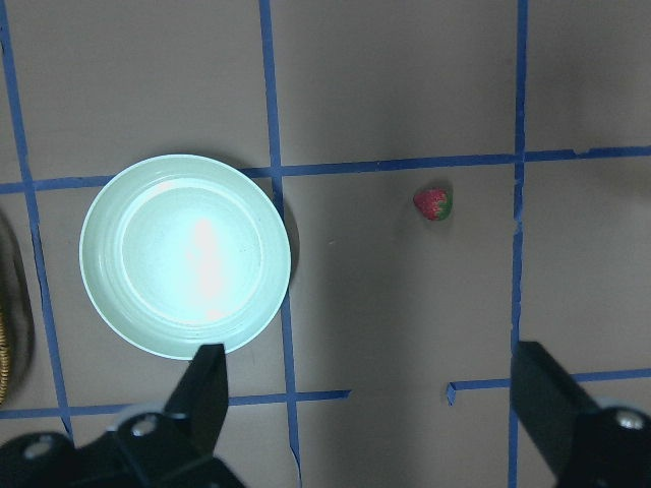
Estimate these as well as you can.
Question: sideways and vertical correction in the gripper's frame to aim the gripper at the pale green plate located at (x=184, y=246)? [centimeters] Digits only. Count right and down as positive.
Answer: (-16.3, 2.9)

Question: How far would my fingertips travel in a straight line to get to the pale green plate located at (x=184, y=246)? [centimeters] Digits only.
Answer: 34.3

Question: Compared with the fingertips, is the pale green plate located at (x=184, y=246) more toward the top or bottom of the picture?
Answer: top

